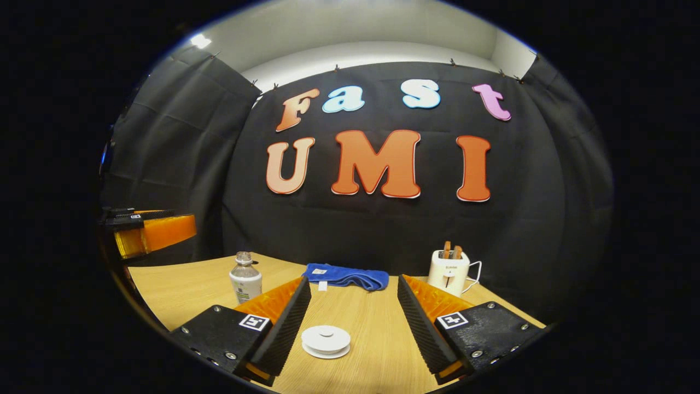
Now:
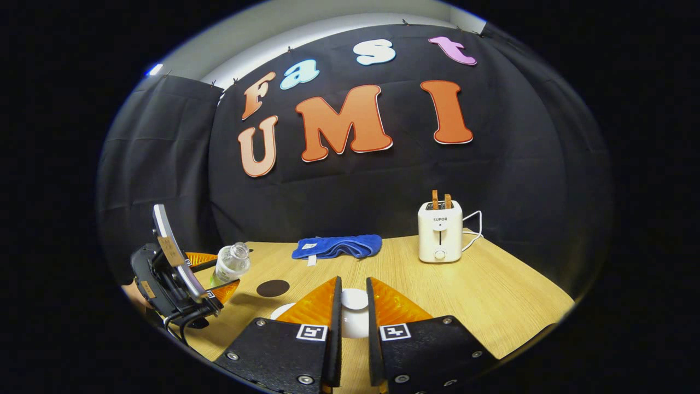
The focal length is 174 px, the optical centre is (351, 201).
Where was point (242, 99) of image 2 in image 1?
[280, 109]
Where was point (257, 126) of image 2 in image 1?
[291, 142]
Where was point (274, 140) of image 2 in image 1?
[306, 162]
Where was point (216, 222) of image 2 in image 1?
[223, 225]
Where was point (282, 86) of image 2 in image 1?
[324, 108]
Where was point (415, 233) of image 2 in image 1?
[423, 275]
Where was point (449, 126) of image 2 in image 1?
[472, 184]
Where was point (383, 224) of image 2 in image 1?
[392, 262]
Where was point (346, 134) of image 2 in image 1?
[380, 176]
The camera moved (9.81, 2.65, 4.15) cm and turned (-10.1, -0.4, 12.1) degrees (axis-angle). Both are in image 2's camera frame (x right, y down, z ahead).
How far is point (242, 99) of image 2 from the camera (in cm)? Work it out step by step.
Same point in image 1: (280, 109)
Lens distortion: too large to triangulate
Depth by eye ≈ 81.4 cm
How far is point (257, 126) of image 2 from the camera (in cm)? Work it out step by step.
Same point in image 1: (291, 142)
Lens distortion: too large to triangulate
Depth by eye ≈ 76.9 cm
